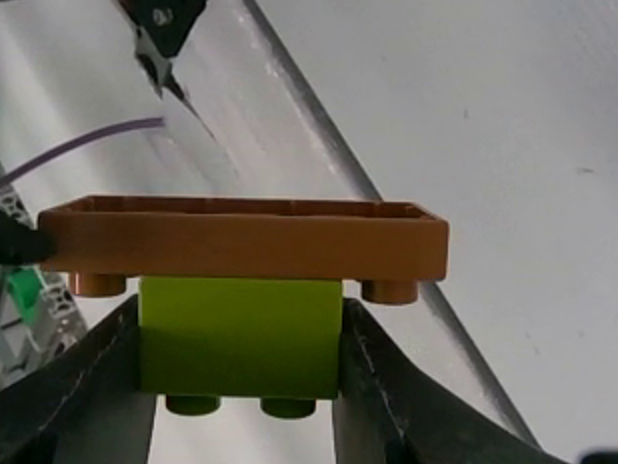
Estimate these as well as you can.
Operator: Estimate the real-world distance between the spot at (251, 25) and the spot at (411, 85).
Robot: 4.6 inches
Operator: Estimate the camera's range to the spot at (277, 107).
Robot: 17.1 inches
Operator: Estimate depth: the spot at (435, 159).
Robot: 14.2 inches
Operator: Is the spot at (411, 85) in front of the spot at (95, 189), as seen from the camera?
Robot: yes
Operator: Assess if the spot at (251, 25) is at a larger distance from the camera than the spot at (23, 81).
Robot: no
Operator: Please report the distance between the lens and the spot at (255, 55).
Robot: 17.1 inches
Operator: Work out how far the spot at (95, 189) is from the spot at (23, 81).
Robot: 5.6 inches
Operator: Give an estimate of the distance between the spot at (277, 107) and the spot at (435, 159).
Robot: 4.4 inches
